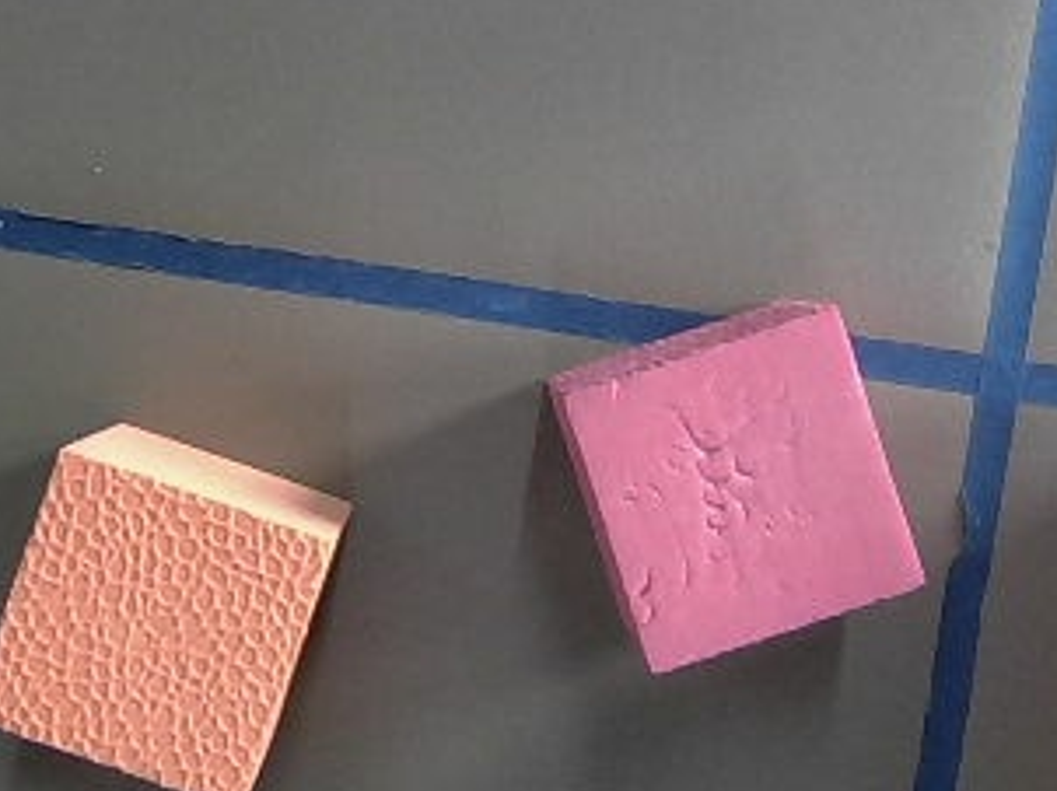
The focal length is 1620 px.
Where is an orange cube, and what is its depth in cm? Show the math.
Location: (176, 561)
Endpoints: (21, 561), (295, 657)
Size in the image = √((295 − 21)² + (657 − 561)²) = 290 px
True size ≈ 6.0 cm
Distance from the camera = focal length × true size / size in the image = 1620 × 6.0 / 290 = 33.5 cm
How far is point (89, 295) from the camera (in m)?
0.393
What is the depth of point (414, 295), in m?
0.392
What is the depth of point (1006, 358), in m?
0.390
